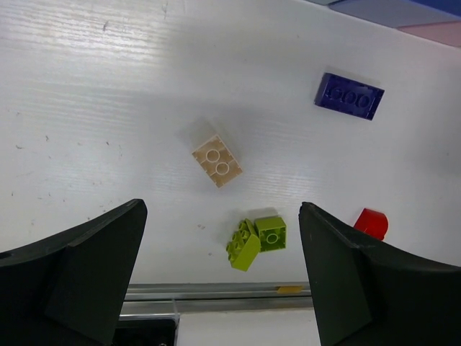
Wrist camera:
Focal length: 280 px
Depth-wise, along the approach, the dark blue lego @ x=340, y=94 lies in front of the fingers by 155mm.
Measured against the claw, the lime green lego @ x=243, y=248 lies right.
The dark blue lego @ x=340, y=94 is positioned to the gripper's right.
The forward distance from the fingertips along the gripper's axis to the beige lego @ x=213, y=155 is 101mm.
